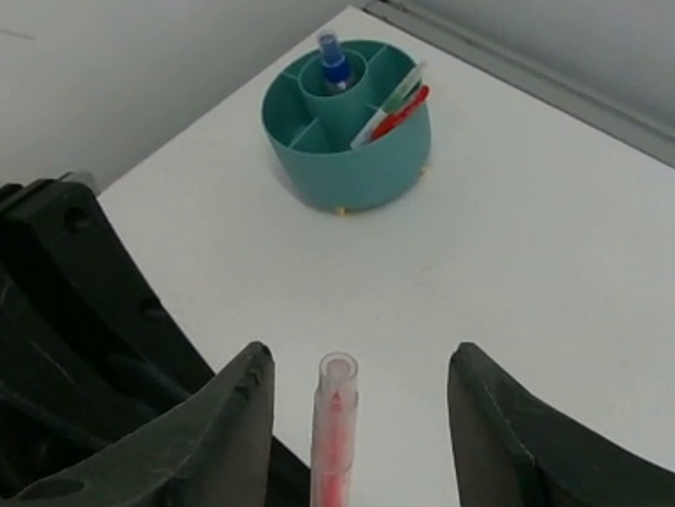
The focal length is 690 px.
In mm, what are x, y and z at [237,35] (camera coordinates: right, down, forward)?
(-125, -274, 875)

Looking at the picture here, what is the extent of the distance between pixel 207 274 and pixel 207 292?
0.066 ft

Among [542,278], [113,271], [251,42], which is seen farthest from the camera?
[251,42]

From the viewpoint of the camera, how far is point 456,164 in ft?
2.169

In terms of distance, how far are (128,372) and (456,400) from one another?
0.098 metres

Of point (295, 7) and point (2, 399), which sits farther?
point (295, 7)

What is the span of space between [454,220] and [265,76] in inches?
12.57

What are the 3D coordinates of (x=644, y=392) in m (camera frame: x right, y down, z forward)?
(0.224, 0.101, 0.491)

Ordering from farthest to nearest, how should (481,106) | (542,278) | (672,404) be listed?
1. (481,106)
2. (542,278)
3. (672,404)

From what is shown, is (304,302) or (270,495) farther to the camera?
(304,302)

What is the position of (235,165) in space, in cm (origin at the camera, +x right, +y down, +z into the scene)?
(-10.7, -9.3, 73.4)

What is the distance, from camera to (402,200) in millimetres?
651

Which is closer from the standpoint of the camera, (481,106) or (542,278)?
(542,278)

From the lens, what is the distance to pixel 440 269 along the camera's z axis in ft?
1.956

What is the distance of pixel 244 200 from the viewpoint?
70.1cm

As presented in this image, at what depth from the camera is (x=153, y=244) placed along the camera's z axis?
69.8 cm

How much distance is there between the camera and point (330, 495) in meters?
0.172

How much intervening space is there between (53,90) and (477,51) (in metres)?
0.472

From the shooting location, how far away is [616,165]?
2.013 feet

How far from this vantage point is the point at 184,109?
88.1cm

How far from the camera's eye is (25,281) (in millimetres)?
190

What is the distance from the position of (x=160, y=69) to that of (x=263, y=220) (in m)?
0.277

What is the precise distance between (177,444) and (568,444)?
0.051 meters
